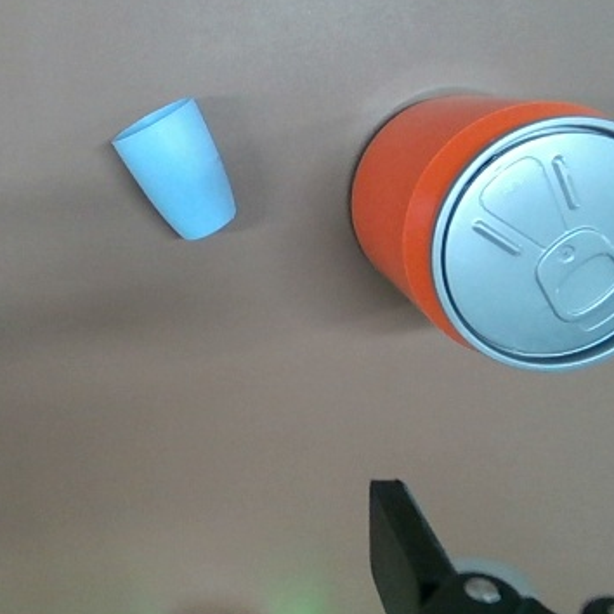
### After turning this image 90 degrees to the left, is the cup in the bottom or top half?
Bottom.

### Moving the cup away from the photo's centre by pushing: which side is the pusher on, right or left?
Right.

